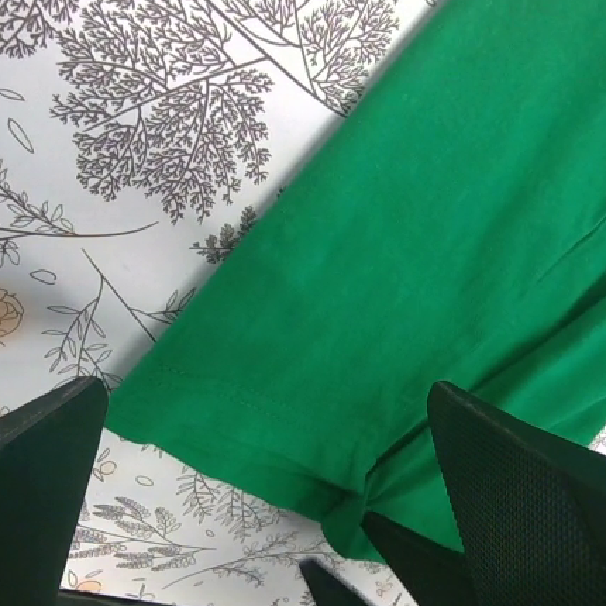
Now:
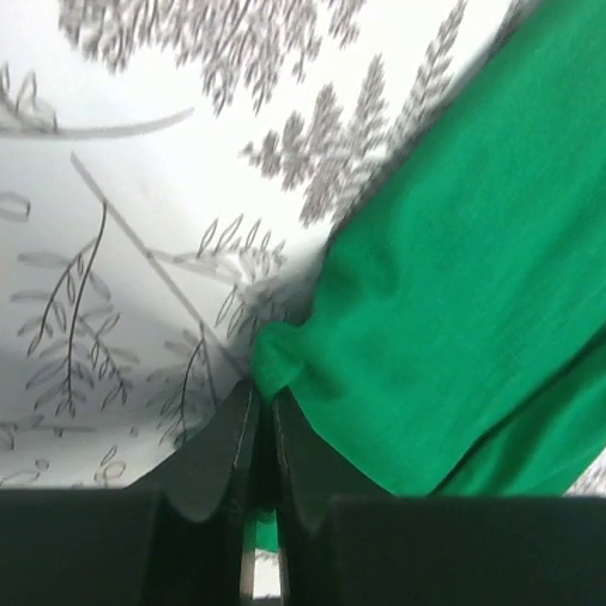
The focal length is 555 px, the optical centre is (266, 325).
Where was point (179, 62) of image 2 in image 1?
[147, 196]
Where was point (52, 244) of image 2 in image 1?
[69, 300]
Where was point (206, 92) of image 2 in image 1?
[165, 212]
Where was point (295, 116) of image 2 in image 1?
[227, 226]
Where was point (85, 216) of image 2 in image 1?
[90, 284]
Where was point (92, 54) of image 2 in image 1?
[95, 193]
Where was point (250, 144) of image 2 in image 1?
[196, 243]
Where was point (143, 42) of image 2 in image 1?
[125, 186]
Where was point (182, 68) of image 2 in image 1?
[149, 199]
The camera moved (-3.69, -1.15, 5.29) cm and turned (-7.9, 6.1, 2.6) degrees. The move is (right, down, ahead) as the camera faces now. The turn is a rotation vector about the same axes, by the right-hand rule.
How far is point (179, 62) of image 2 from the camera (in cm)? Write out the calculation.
Same point in image 1: (147, 196)
Lens distortion: small
With the camera's turn undone = (147, 196) rotated by (7.9, -6.1, -2.6) degrees = (69, 114)
Parallax in x = 69 − 179 = -110 px
Pixels from centre = 69 − 266 = -197 px
Depth = (focal length × move right − pixels from centre × move ahead) ÷ parallax = (555 × (-3.69) − (-197) × 5.29) ÷ (-110) = (-2047.95 − (-1042.13)) ÷ (-110) = -1005.82 ÷ (-110) = 9.1 cm
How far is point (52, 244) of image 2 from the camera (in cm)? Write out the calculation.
Same point in image 1: (69, 300)
Lens distortion: small
With the camera's turn undone = (69, 300) rotated by (7.9, -6.1, -2.6) degrees = (-7, 230)
Parallax in x = -7 − 52 = -59 px
Pixels from centre = -7 − 266 = -273 px
Depth = (focal length × move right − pixels from centre × move ahead) ÷ parallax = (555 × (-3.69) − (-273) × 5.29) ÷ (-59) = (-2047.95 − (-1444.17)) ÷ (-59) = -603.78 ÷ (-59) = 10.2 cm
